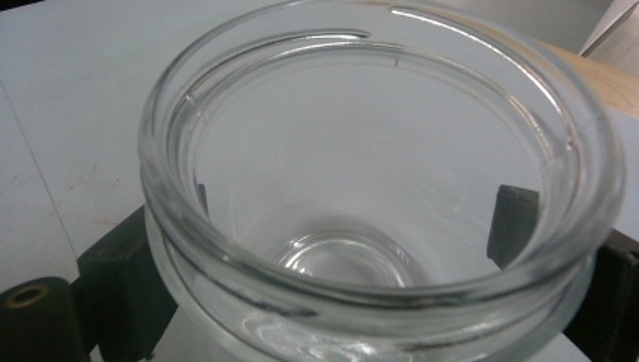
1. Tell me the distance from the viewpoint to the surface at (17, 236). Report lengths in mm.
approx. 156 millimeters
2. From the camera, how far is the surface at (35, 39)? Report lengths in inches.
approx. 10.5 inches
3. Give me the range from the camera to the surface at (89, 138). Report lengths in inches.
approx. 7.8 inches
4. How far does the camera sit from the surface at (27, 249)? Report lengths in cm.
approx. 15.2 centimeters
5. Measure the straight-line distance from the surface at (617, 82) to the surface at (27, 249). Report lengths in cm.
approx. 40.1 centimeters
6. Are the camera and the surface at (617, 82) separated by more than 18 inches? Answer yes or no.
no
